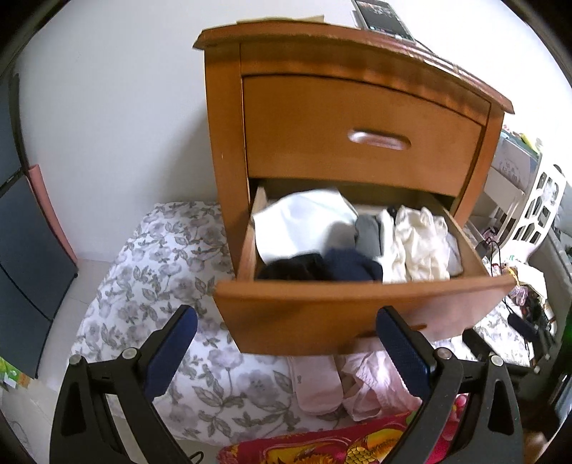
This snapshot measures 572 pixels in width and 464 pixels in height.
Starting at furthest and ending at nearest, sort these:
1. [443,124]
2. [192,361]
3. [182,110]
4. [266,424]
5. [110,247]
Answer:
1. [110,247]
2. [182,110]
3. [192,361]
4. [266,424]
5. [443,124]

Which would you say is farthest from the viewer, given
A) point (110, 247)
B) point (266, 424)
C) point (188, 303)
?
point (110, 247)

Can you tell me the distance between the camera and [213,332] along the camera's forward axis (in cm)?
41.0

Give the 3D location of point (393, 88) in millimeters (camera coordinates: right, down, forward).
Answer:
(142, -206, 207)

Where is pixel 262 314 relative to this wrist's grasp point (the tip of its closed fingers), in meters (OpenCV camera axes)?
(-0.019, 0.027, 0.057)

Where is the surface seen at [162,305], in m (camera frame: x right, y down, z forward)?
(-0.286, 0.142, 0.445)

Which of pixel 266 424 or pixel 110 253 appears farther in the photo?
pixel 110 253

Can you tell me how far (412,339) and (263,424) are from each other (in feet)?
1.144

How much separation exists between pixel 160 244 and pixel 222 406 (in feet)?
1.615

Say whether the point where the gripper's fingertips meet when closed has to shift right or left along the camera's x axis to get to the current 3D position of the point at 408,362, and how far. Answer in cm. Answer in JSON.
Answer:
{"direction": "right", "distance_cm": 5.2}

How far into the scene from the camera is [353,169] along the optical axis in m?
0.298

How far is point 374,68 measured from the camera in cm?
18.9

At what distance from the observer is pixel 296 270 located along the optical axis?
21.6 centimetres

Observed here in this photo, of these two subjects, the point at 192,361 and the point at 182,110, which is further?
the point at 182,110

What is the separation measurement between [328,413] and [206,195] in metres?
0.770

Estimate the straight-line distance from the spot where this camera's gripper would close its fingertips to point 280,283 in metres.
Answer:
0.047

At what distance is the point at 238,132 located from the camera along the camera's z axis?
0.257 meters

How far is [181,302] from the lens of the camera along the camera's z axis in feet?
1.494

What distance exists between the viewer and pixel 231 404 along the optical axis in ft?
1.000

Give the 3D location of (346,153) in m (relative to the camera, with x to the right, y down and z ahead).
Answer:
(0.088, -0.129, 0.282)

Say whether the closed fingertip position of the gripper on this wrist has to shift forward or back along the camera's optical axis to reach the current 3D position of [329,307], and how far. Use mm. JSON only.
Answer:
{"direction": "forward", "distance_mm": 47}

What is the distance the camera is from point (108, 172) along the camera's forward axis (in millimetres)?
687

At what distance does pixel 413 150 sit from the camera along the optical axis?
0.870 feet

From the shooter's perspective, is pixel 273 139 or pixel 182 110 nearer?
pixel 273 139

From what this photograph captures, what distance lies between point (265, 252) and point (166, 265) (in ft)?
1.294

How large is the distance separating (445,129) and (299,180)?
0.905ft

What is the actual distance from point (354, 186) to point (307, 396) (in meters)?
0.413
